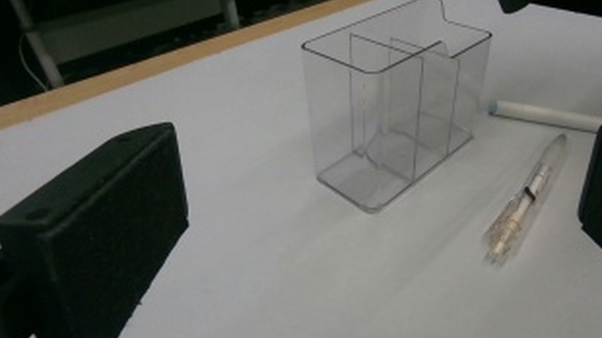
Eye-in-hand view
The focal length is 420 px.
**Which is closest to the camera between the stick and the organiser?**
The organiser

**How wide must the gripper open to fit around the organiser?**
Roughly 5.2 inches

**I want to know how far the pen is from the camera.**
Roughly 10.8 inches

